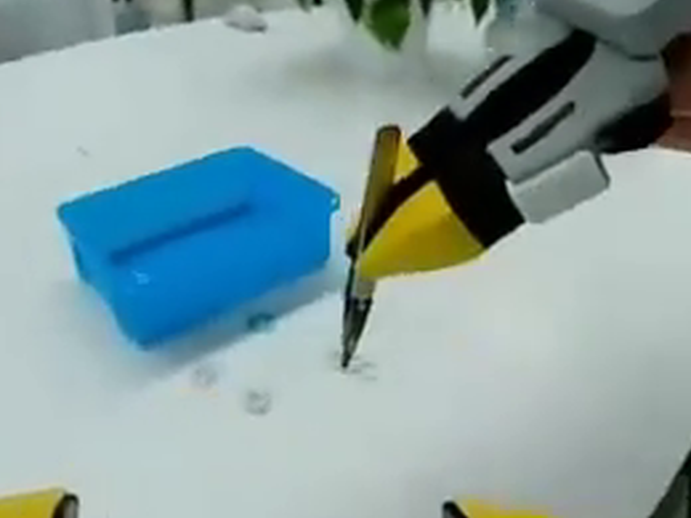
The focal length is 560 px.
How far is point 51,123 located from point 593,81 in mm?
655

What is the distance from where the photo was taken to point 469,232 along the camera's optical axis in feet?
0.620

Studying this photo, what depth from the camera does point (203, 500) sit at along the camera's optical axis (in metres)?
0.244

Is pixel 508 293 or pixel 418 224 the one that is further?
pixel 508 293

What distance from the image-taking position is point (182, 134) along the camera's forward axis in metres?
0.597

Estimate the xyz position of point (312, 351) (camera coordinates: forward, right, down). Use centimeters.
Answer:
(33.4, -1.9, 5.6)

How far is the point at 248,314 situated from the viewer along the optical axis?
0.357 metres

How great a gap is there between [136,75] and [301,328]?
0.622m

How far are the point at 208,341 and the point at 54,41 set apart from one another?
4.632 ft

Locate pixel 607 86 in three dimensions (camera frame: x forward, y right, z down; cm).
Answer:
(16.1, 8.6, -5.4)

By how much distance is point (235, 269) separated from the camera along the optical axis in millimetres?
344

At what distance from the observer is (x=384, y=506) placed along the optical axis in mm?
250

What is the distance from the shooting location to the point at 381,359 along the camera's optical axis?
332mm

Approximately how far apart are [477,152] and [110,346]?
0.819 ft

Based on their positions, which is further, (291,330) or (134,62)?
(134,62)

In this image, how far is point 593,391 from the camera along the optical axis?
313 mm

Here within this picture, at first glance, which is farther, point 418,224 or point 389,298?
point 389,298

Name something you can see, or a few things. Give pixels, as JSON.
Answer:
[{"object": "tweezers", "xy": [354, 309]}]
